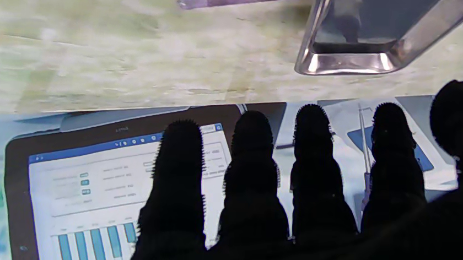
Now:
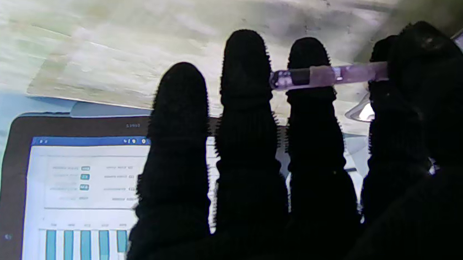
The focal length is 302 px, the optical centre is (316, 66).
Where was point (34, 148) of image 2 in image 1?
[32, 166]
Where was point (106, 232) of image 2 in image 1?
[113, 227]
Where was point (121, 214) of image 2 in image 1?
[125, 208]
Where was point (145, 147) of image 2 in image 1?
[137, 146]
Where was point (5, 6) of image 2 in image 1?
out of view
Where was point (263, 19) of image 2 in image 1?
out of view
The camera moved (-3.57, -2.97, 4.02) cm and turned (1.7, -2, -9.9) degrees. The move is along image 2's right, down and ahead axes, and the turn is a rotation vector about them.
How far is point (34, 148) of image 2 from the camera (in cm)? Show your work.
Match in image 1: (32, 166)
Lens distortion: too large to triangulate
Depth ≈ 44.5 cm
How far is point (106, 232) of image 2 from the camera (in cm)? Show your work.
Match in image 1: (113, 227)
Lens distortion: small
With the camera's turn undone = (113, 227) rotated by (-1.7, 2, 9.9) degrees = (100, 198)
Shift in y = 198 - 232 = -34 px
Pixels from centre = 198 - 66 = 132 px
Depth = (focal length · move down - pixels from centre · move ahead) / shift = (302 · (-2.97) - 132 · 4.02) / (-34) = (-896.94 - 530.64) / (-34) = -1427.58 / (-34) = 42.0 cm
